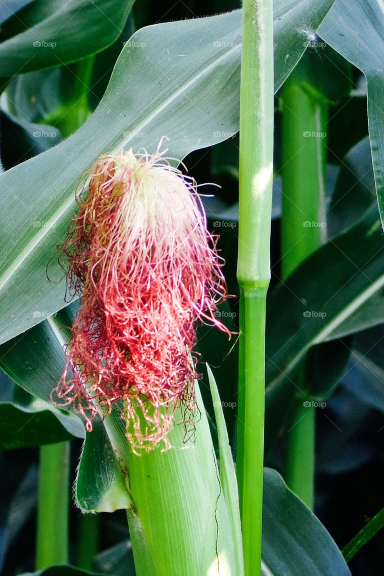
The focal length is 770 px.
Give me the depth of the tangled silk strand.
around 13.3 inches
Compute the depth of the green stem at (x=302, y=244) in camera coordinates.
around 20.5 inches
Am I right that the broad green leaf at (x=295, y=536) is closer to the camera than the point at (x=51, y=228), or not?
no
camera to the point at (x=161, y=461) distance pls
around 13.5 inches
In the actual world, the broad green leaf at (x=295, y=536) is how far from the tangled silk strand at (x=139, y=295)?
around 8.1 inches
